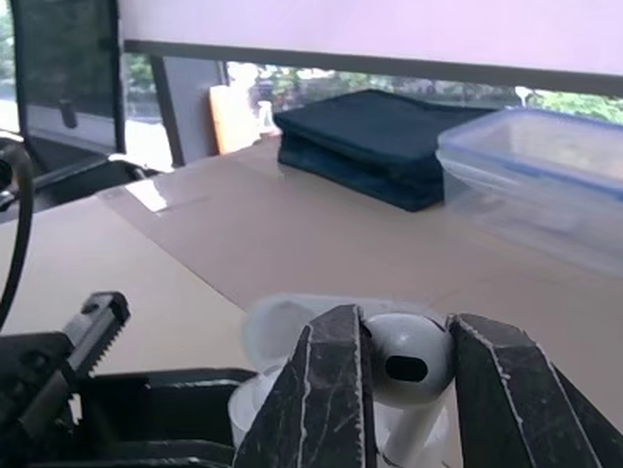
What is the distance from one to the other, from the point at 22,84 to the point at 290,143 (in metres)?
1.09

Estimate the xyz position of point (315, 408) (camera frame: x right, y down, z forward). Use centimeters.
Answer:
(0.0, 1.9, 6.7)

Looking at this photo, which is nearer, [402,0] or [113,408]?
[113,408]

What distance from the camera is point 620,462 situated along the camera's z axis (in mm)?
59

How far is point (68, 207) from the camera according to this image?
739mm

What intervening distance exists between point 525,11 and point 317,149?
12.36 inches

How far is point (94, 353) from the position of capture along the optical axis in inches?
7.60

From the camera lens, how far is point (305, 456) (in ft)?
0.20

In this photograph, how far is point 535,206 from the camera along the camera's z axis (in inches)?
19.32

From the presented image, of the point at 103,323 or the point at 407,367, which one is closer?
the point at 407,367

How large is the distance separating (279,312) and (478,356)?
83 millimetres

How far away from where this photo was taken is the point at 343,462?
2.33 inches

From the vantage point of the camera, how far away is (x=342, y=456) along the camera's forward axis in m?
0.06

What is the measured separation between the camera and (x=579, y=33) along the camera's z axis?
71.0 cm

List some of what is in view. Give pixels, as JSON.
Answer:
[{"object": "chair", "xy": [64, 43]}, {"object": "case", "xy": [274, 320]}]

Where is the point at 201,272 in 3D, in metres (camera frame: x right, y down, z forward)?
(-0.097, 0.035, 0.558)

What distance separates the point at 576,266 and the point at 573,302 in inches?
2.14

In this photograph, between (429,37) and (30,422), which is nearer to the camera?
(30,422)
